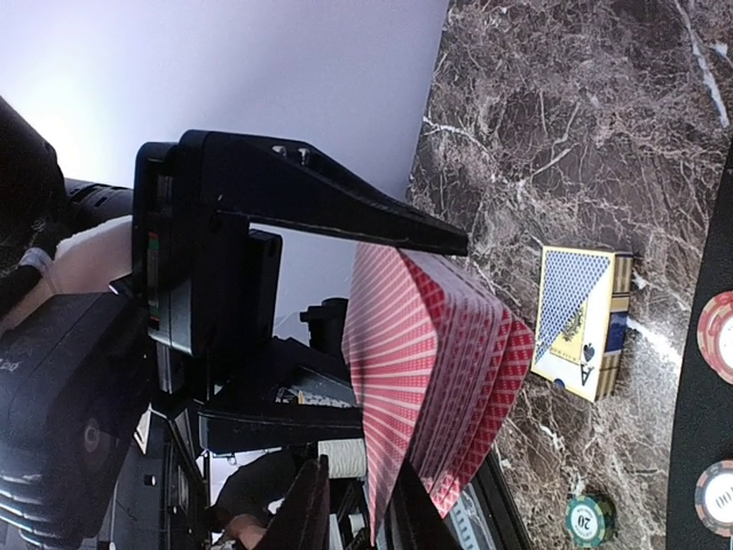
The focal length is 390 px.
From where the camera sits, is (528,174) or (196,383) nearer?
(196,383)

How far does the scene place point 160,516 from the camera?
3.98 m

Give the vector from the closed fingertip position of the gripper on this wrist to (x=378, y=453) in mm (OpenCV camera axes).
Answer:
(6, 0, 14)

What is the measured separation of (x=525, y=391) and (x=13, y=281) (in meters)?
0.33

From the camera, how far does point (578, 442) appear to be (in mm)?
227

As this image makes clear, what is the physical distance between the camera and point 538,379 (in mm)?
276

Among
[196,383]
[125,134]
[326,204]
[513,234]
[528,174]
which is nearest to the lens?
[326,204]

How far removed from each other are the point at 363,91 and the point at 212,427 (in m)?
0.47

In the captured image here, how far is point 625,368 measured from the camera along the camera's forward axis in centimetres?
19.5

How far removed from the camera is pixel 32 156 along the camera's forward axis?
0.11m

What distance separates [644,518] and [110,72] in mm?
674

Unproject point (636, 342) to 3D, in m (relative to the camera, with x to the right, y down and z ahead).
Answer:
(0.165, 0.039, 0.189)

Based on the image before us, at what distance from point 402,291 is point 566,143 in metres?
0.22

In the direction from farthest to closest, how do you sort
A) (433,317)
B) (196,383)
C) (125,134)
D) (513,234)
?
(125,134) → (513,234) → (196,383) → (433,317)

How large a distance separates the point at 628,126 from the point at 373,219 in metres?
0.19

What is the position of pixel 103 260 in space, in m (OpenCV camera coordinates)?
(-0.074, -0.004, 0.099)

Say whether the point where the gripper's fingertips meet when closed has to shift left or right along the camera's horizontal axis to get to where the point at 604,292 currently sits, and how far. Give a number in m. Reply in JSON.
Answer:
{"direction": "right", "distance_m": 0.142}

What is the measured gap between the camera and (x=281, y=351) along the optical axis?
0.17 meters

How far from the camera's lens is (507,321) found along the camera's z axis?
7.9cm

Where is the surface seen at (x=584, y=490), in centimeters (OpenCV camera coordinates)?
(16.0, 15.0, 21.4)

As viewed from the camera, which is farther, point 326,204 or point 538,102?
point 538,102

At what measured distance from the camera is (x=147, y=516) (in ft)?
12.77

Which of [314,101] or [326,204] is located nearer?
[326,204]

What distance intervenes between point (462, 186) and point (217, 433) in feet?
1.13

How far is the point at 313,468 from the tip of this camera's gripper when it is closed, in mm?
14

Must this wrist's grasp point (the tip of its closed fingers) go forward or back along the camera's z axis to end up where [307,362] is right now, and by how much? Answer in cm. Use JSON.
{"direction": "forward", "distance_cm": 7.2}

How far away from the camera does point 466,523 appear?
35.6cm
